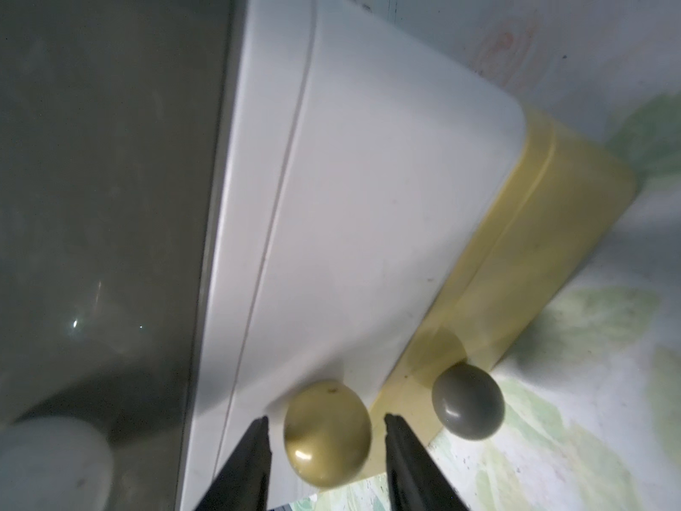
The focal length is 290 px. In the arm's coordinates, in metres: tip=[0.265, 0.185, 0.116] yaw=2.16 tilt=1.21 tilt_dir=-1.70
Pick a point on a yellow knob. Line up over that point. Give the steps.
Yellow knob: at (328, 426)
Spot straight below the gripper: (447, 408)
Gap right in the picture: about 0.012 m (measured parallel to the ground, though from here the point appears left of the landing spot)
Gap up in the picture: about 0.004 m
Picture right, in the arm's axes = (cos(yaw), sin(yaw)) = (cos(2.16), sin(2.16)) = (-0.556, 0.831)
Picture up, in the arm's axes = (-sin(yaw), cos(yaw)) = (-0.831, -0.556)
Move = gap right * picture right + gap up * picture up = 0.012 * (-0.556, 0.831) + 0.004 * (-0.831, -0.556) = (-0.010, 0.008) m
Goal = tip + move = (0.265, 0.185) + (-0.010, 0.008) = (0.255, 0.193) m
Length of the move = sqrt((-0.010)^2 + 0.008^2) = 0.013 m
Lined up to begin with (within 0.02 m)? 0.013 < 0.02, so yes
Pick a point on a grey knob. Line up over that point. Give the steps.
Grey knob: at (467, 396)
Spot straight below the gripper: (447, 408)
Gap right in the picture: about 0.007 m
Gap up in the picture: about 0.005 m
Picture right, in the arm's axes = (cos(yaw), sin(yaw)) = (cos(2.16), sin(2.16)) = (-0.556, 0.831)
Picture up, in the arm's axes = (-sin(yaw), cos(yaw)) = (-0.831, -0.556)
Move = gap right * picture right + gap up * picture up = 0.007 * (-0.556, 0.831) + 0.005 * (-0.831, -0.556) = (-0.008, 0.003) m
Goal = tip + move = (0.265, 0.185) + (-0.008, 0.003) = (0.257, 0.188) m
Length of the move = sqrt((-0.008)^2 + 0.003^2) = 0.009 m
Lined up to begin with (within 0.02 m)? 0.009 < 0.02, so yes
